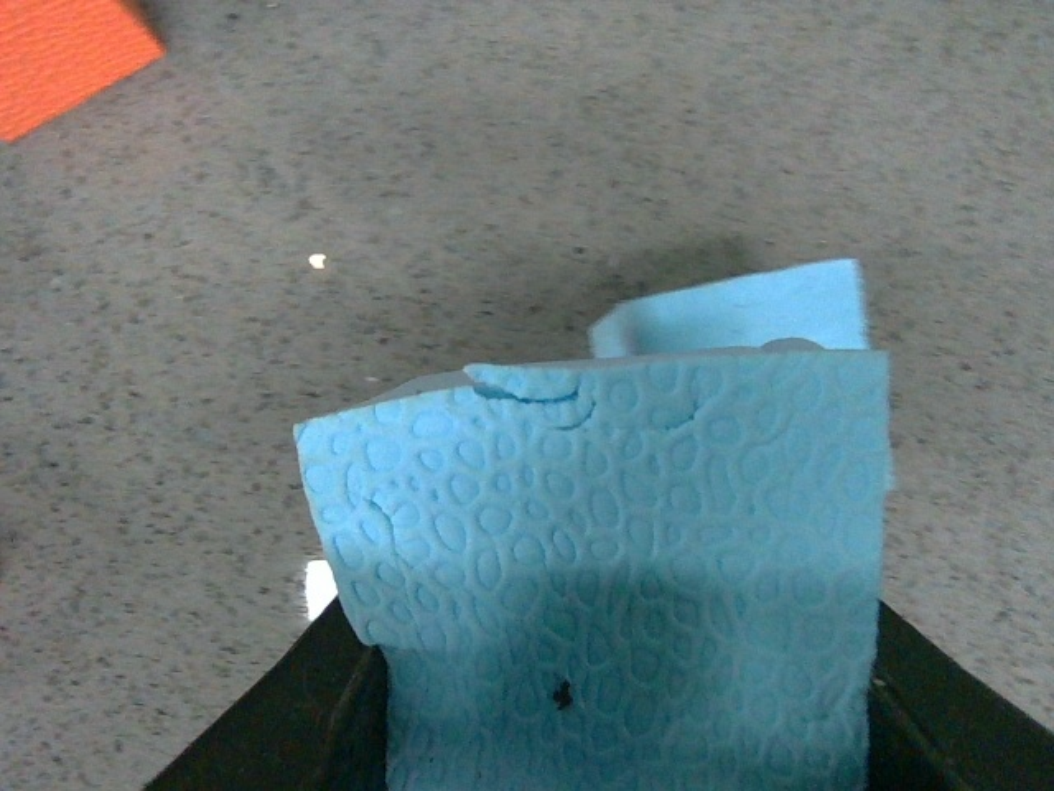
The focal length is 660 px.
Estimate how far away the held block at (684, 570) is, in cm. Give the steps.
Actual span: about 5.6 cm
Endpoints: (335, 570), (880, 570)
Span in the image = 880 - 335 = 545 px
Distance from the camera = focal length * actual span / span in the image = 660 * 5.6 / 545 = 6.8 cm
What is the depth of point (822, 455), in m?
0.065
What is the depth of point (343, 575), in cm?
7.0
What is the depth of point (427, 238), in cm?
21.6
